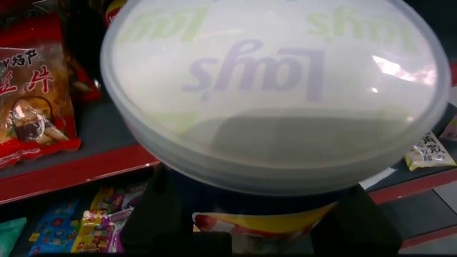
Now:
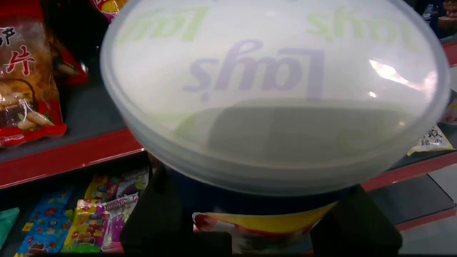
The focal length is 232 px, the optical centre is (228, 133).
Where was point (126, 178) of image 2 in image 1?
[132, 190]
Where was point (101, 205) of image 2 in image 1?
[106, 216]
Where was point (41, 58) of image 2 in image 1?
[58, 77]
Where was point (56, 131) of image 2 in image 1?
[70, 146]
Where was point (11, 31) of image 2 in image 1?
[34, 52]
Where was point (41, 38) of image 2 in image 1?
[59, 57]
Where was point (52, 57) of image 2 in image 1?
[68, 75]
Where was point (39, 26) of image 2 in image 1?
[58, 46]
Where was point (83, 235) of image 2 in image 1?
[88, 246]
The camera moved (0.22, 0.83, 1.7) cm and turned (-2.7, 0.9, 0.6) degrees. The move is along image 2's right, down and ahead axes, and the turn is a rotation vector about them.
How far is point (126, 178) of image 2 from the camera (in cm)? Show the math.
Match in image 1: (132, 190)
Lens distortion: small
Without the rotation = (132, 190) rotated by (2.7, -0.9, -0.6) degrees = (129, 180)
Shift in x = 129 - 126 = 3 px, too small to triangulate
Depth ≈ 77.7 cm
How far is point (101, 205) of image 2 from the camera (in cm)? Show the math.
Match in image 1: (106, 216)
Lens distortion: small
Without the rotation = (106, 216) rotated by (2.7, -0.9, -0.6) degrees = (104, 206)
Shift in x = 104 - 101 = 3 px, too small to triangulate
Depth ≈ 71.1 cm
